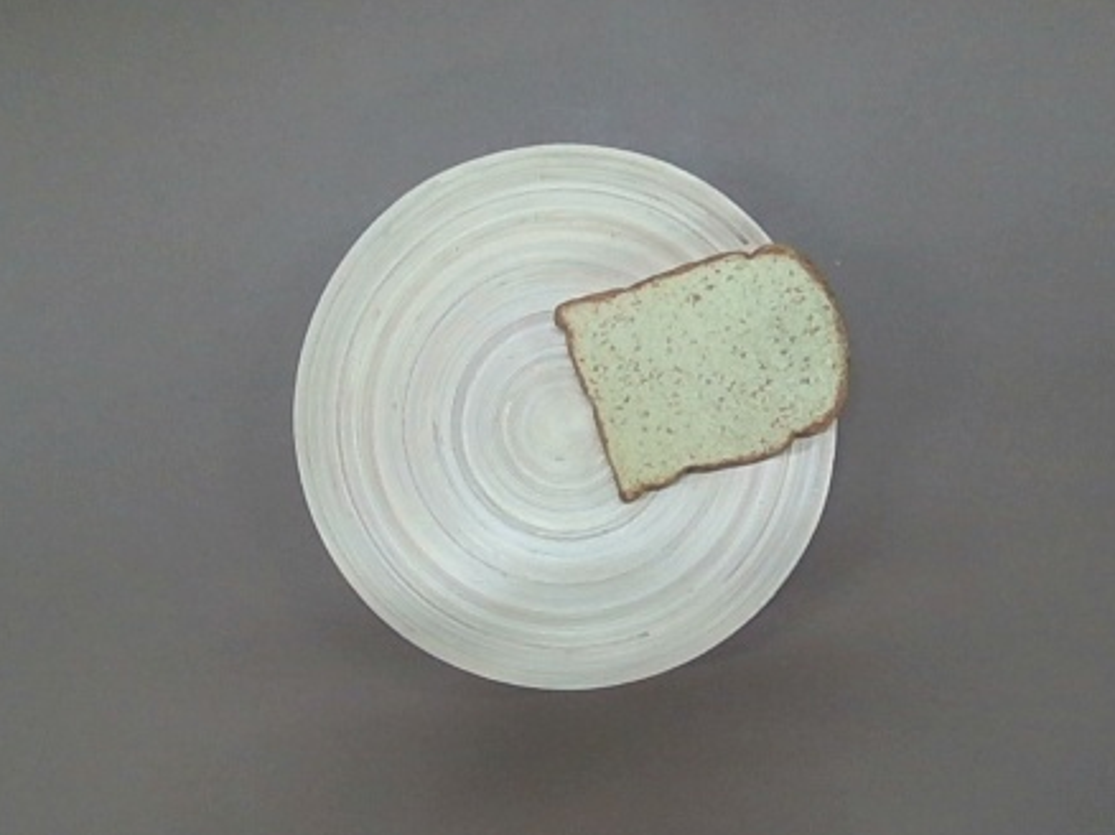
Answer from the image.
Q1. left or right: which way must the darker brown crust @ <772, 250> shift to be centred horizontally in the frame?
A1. Left.

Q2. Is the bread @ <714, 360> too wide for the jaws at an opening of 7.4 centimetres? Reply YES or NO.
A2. YES.

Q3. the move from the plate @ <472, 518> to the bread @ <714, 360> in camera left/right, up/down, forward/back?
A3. Right: 13.4 centimetres, up: 8.4 centimetres, back: 5.1 centimetres.

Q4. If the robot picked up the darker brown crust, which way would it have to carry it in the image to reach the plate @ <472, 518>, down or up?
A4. Down.

